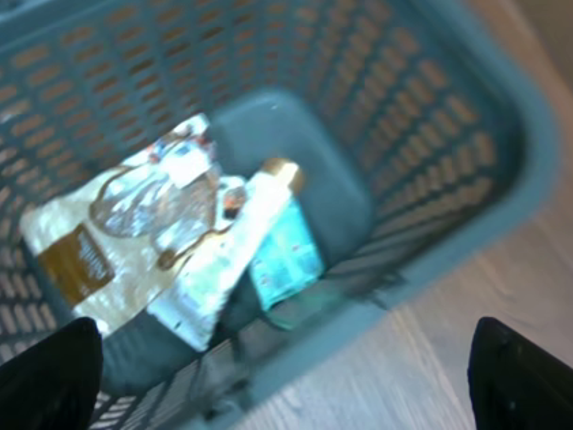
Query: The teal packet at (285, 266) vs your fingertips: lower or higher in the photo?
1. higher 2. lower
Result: 1
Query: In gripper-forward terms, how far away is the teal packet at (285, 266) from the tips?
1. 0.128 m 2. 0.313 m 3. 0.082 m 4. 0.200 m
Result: 2
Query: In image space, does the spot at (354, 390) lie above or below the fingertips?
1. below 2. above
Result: 1
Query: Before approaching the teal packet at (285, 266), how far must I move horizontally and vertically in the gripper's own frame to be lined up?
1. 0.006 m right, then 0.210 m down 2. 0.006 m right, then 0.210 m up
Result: 1
